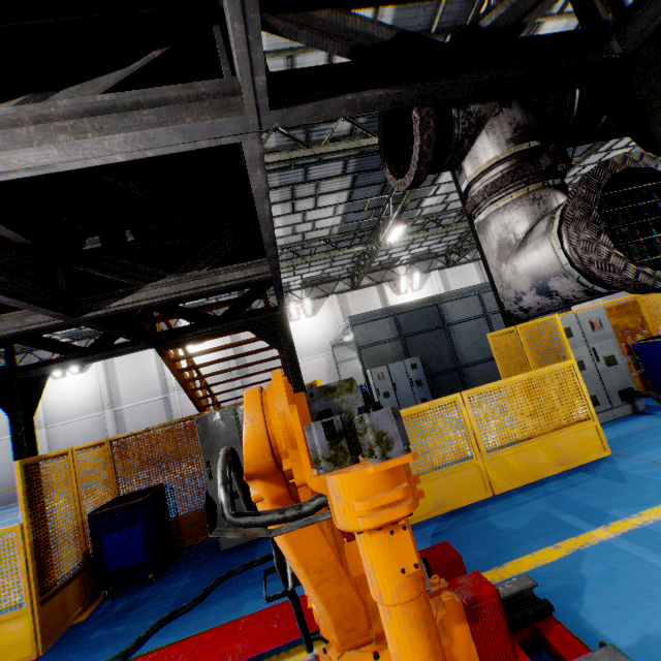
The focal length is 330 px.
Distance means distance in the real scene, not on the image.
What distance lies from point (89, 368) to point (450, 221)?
24.5m

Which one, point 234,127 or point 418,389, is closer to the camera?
point 234,127

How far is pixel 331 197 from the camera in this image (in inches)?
523

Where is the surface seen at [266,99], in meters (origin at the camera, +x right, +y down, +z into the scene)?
(-0.27, -0.98, 1.40)

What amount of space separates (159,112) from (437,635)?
212 centimetres

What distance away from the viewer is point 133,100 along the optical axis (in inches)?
55.9

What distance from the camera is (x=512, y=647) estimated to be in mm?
1902

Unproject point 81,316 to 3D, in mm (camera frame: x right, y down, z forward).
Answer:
(-2409, -135, 3191)

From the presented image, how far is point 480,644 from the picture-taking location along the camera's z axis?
189 cm

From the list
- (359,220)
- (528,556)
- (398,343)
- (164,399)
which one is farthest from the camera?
(164,399)

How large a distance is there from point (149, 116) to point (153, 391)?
922 inches

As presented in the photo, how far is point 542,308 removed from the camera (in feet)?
5.96

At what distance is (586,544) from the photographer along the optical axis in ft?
10.6

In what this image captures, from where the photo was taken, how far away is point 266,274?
11.3ft

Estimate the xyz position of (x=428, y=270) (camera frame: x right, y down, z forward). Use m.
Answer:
(7.42, -4.59, 25.11)

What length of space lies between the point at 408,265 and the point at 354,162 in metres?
14.5

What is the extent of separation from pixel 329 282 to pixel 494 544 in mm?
21375

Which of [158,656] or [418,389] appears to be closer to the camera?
[158,656]

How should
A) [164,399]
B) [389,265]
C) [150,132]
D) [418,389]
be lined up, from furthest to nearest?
[389,265] > [164,399] > [418,389] > [150,132]

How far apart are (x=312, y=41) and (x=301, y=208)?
40.7ft

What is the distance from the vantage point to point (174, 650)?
2408 mm

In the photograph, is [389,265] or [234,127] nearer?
[234,127]

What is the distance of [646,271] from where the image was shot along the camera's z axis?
4.21ft
